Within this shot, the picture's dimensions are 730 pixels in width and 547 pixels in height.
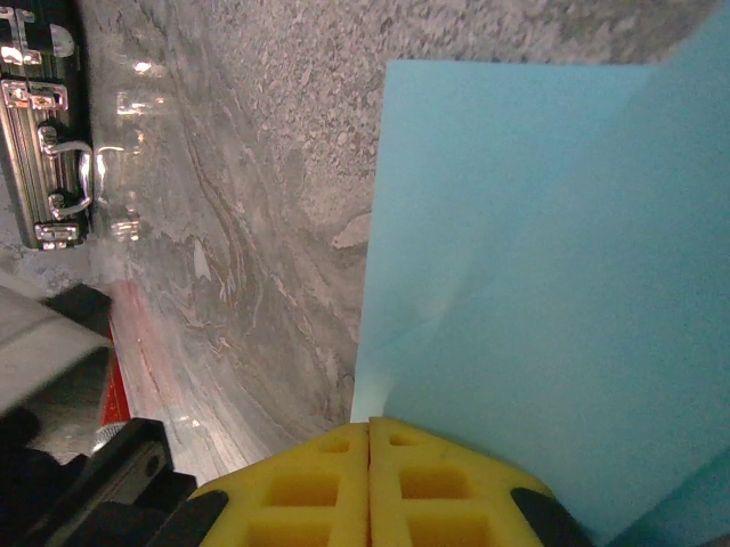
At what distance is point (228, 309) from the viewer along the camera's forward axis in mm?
174

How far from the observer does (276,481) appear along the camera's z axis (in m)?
0.069

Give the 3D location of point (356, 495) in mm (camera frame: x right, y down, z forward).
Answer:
(-1, 31, 63)

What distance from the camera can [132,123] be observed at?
0.860ft

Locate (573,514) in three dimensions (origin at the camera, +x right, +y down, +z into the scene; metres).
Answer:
(0.031, 0.036, 0.067)

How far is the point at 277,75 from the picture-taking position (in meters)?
0.114

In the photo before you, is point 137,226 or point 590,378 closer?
point 590,378

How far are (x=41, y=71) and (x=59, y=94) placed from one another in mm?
21

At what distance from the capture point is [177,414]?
29.1cm

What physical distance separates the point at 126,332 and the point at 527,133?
45.4 cm

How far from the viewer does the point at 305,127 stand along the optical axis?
4.23 inches

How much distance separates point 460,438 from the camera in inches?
3.23

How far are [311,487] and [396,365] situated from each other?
0.031m

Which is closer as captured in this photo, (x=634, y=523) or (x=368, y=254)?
(x=634, y=523)

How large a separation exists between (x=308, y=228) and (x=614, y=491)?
0.273ft

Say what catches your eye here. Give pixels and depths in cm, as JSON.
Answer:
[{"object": "sheet", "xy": [536, 285], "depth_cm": 6.6}]

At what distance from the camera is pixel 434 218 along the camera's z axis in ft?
0.258

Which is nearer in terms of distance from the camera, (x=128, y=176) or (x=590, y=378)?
(x=590, y=378)
